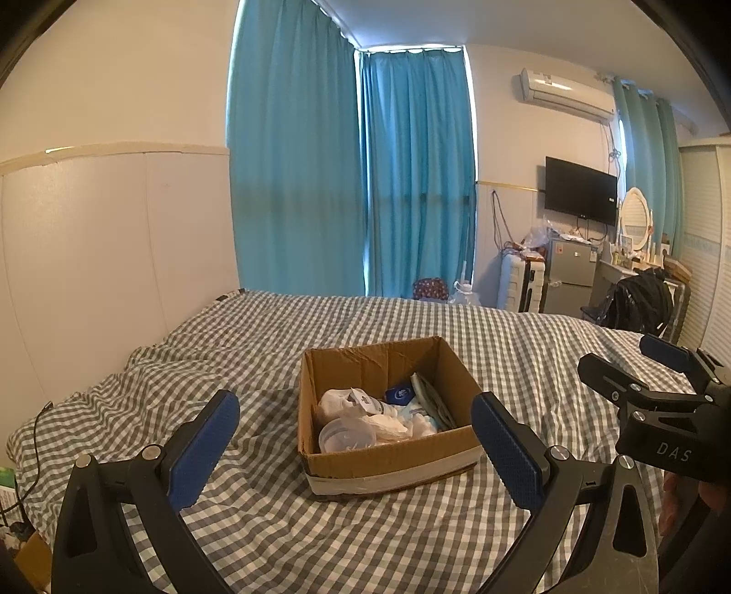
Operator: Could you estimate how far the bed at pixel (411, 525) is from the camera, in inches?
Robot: 9.8 inches.
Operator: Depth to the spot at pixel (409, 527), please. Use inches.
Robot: 9.7 inches.
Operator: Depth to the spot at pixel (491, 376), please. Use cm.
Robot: 47.2 centimetres.
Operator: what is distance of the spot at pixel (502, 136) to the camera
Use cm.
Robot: 170.2 centimetres.
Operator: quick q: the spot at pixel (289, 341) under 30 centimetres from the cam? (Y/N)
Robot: N.
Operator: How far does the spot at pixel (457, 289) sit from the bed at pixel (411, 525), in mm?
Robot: 1640 millimetres.
